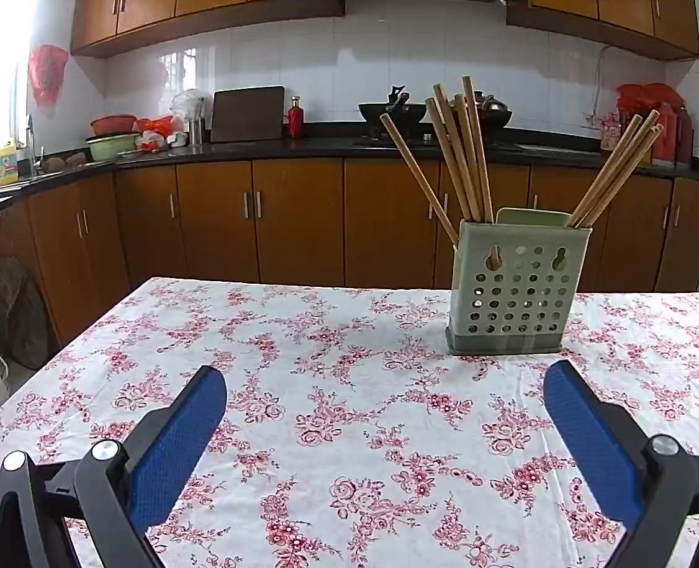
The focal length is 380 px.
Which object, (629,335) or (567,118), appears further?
(567,118)

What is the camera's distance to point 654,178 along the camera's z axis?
127.2 cm

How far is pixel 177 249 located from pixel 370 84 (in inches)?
49.76

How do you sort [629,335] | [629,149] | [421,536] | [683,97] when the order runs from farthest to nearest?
[683,97] → [629,335] → [629,149] → [421,536]

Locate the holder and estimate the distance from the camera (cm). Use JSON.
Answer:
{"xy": [513, 288], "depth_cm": 34.6}

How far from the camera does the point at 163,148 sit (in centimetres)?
183.7

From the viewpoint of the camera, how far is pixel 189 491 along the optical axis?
0.726ft

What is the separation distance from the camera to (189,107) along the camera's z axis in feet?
6.046

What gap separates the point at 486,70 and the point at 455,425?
6.439 ft

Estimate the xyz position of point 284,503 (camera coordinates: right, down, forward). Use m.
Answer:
(-0.046, 0.144, 0.219)

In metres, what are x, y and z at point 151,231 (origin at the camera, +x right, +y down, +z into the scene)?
(-0.945, -0.229, 1.632)

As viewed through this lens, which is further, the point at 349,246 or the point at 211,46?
the point at 211,46

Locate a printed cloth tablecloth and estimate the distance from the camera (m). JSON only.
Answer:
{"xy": [362, 450], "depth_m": 0.266}

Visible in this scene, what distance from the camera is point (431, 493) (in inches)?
8.87

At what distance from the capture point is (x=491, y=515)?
0.660ft

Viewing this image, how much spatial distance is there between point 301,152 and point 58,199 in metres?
1.044

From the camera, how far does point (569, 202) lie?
1380 millimetres

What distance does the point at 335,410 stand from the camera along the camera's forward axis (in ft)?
1.015

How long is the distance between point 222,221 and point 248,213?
4.99 inches
